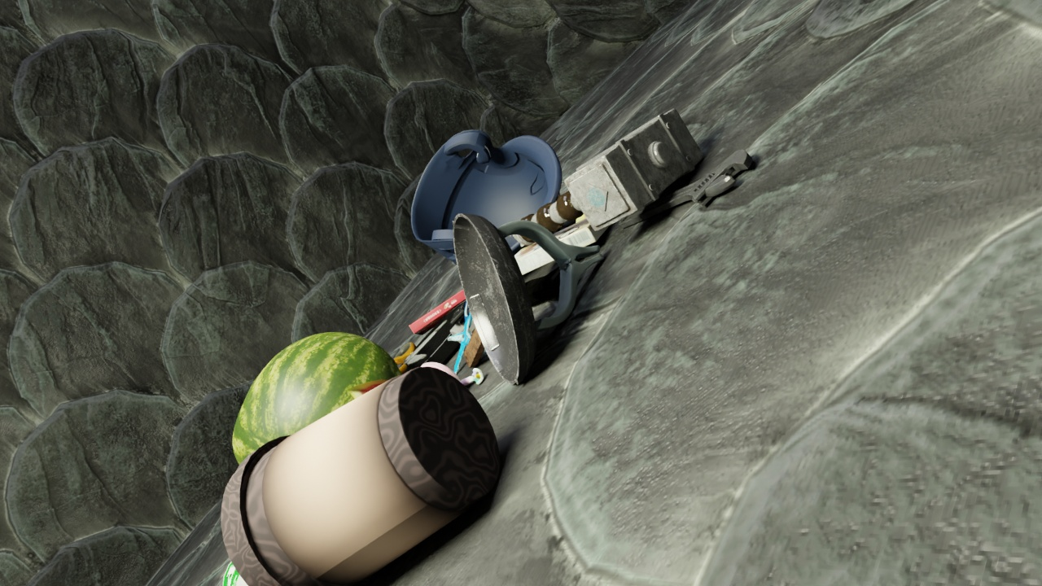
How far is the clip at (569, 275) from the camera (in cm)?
89.7
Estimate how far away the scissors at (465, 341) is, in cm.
113.1
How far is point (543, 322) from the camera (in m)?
1.093
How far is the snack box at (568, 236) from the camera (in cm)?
107.0
